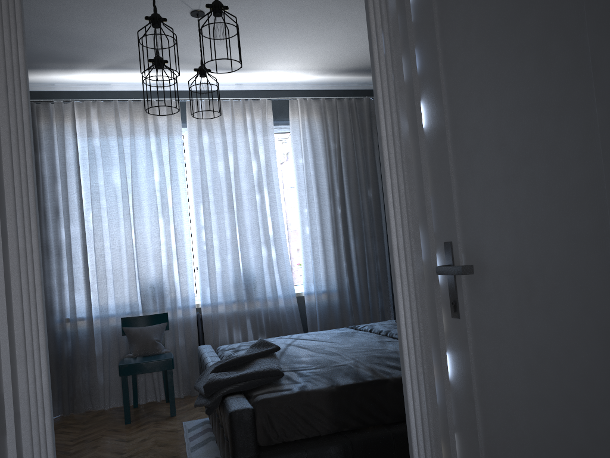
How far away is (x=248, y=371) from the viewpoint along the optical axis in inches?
102

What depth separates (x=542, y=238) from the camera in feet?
3.63

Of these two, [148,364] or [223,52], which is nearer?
[148,364]

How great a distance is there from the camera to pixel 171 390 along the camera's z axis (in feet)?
14.0

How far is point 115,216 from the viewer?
4.78 meters

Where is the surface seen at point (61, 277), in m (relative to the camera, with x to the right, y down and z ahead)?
(-2.16, 0.35, 4.67)

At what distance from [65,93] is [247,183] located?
189 cm

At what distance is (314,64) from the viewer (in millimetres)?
5029

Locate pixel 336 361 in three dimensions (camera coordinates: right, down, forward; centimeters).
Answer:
(17, 66, 282)

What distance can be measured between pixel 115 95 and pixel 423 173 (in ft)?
14.2

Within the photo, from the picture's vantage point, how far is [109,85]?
506cm

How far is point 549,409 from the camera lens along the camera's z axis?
1127 millimetres

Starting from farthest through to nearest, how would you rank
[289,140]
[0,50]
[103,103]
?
[289,140] > [103,103] > [0,50]

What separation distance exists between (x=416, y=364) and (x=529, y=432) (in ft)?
1.34

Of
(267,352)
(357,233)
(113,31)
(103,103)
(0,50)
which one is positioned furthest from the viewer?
(357,233)

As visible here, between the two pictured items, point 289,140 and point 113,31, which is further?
point 289,140

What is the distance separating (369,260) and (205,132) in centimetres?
207

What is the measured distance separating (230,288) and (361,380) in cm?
270

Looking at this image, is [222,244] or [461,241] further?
[222,244]

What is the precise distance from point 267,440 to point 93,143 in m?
3.48

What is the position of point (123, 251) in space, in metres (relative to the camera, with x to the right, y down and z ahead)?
(-1.66, 0.13, 4.82)

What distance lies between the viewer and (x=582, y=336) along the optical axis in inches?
40.2

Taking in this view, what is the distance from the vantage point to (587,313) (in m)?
1.00
